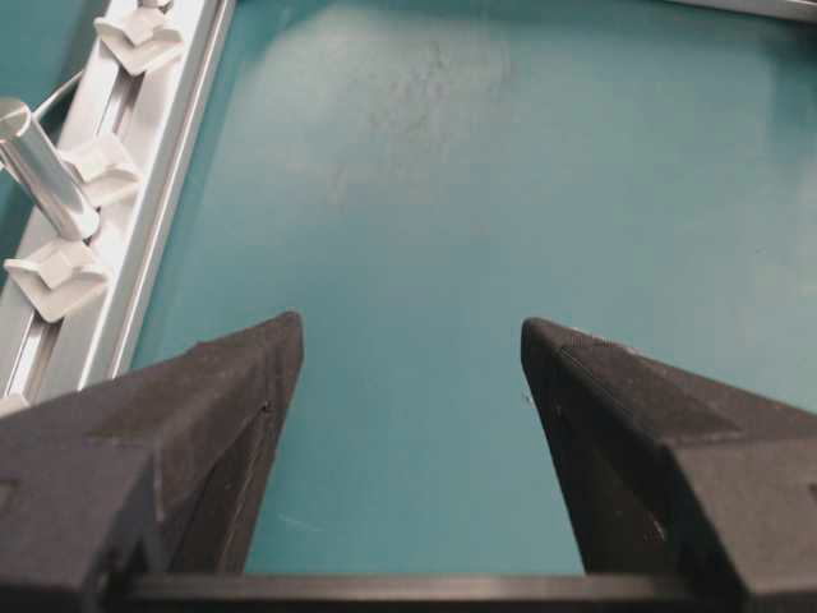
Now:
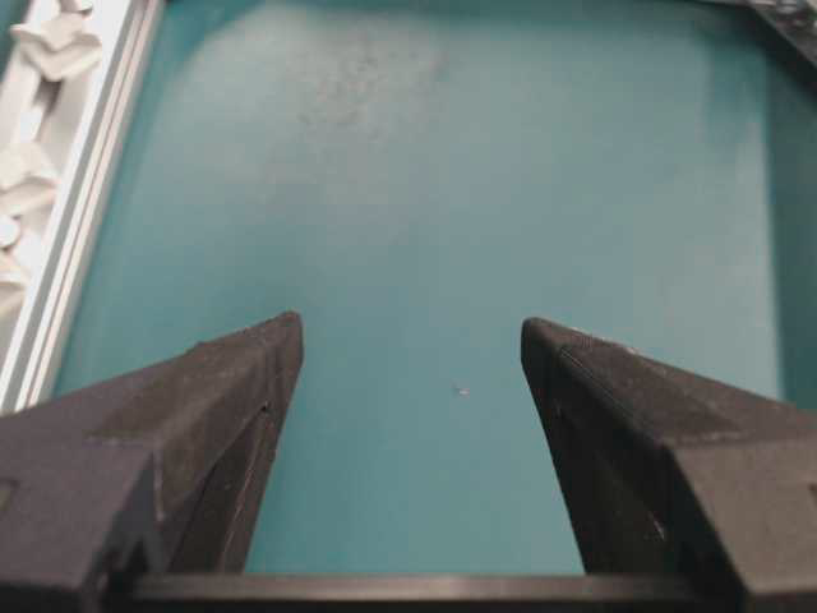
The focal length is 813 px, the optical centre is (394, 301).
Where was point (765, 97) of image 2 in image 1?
out of view
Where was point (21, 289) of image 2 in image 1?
[103, 280]
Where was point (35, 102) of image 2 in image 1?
[115, 96]
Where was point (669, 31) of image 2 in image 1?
[738, 45]
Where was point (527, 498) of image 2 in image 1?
hidden
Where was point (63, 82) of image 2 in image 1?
[143, 76]
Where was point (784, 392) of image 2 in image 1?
out of view
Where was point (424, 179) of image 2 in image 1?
[492, 185]
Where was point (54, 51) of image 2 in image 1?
[135, 45]
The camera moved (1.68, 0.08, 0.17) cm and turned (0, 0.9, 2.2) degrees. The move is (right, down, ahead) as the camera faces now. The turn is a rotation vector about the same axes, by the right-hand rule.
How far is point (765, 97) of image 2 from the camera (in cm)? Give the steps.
Same point in image 1: out of view, so can't triangulate
Estimated depth ~ 28.3 cm
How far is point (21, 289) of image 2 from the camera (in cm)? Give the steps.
Same point in image 1: (103, 280)
Lens distortion: small
With the camera's turn undone = (103, 280) rotated by (0, -0.9, -2.2) degrees = (88, 291)
Shift in x = 88 - 21 = 67 px
Pixels from centre = 88 - 394 = -306 px
Depth = (focal length * move right - pixels from centre * move ahead) / shift = (813 * 1.68 - (-306) * 0.17) / 67 = (1365.84 - (-52.02)) / 67 = 1417.86 / 67 = 21.2 cm
